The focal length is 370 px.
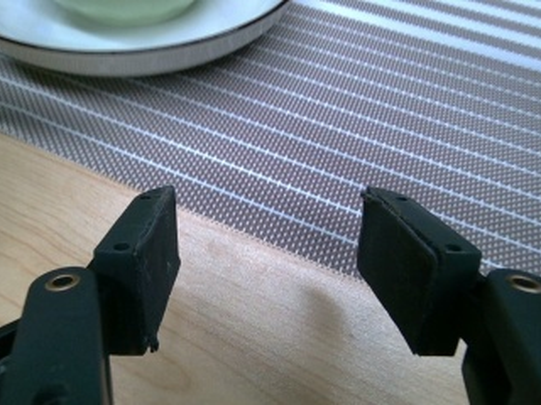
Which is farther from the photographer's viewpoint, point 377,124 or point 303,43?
point 303,43

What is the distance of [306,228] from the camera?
13.4 centimetres

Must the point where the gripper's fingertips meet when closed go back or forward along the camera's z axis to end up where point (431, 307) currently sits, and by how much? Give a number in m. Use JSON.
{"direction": "back", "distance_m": 0.041}

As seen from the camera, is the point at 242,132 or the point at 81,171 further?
the point at 242,132

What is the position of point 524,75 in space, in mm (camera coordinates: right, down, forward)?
(130, -66, 199)

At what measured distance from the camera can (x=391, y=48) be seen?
7.88 inches

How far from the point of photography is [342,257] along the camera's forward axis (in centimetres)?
13.0

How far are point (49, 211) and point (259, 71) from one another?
11.3 centimetres

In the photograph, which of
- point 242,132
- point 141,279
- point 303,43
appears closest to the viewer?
point 141,279

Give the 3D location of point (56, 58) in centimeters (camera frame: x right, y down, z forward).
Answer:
(-7.8, -5.3, 12.7)

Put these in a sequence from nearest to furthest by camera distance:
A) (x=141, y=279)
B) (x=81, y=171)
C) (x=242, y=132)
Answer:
(x=141, y=279) < (x=81, y=171) < (x=242, y=132)

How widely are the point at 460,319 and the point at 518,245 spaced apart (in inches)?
3.45

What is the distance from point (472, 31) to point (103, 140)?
0.208 meters

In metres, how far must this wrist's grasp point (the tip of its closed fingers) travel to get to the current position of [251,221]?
0.021

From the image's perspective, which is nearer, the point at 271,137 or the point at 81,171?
the point at 81,171

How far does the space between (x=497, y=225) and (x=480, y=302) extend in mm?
91

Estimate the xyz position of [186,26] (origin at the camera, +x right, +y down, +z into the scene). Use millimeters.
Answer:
(-42, -88, 179)

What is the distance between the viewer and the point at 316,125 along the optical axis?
0.162 metres

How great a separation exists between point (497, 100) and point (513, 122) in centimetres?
1.4

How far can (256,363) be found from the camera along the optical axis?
0.107 m

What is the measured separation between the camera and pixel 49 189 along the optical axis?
129 millimetres

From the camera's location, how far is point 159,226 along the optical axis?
0.079m

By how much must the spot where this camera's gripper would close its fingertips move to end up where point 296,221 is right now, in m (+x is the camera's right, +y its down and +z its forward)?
(0.010, 0.000, 0.022)

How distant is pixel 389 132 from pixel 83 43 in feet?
0.479

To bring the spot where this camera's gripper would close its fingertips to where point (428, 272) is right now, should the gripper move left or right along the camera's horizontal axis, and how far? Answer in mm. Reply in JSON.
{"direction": "right", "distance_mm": 30}

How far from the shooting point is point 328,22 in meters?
0.207

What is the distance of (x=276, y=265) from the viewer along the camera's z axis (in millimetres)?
124
